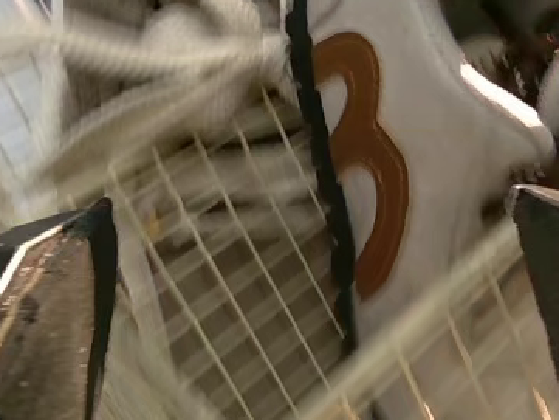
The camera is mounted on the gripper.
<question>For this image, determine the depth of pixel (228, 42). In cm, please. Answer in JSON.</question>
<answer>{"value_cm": 15.3}</answer>
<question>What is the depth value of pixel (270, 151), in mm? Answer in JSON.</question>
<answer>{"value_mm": 174}</answer>
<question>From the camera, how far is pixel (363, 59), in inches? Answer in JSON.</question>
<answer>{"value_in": 5.4}</answer>
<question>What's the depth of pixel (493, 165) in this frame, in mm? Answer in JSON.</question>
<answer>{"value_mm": 125}</answer>
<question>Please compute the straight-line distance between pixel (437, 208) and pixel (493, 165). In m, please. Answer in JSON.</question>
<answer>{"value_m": 0.016}</answer>
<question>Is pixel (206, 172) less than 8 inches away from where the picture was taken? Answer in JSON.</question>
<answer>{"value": true}</answer>
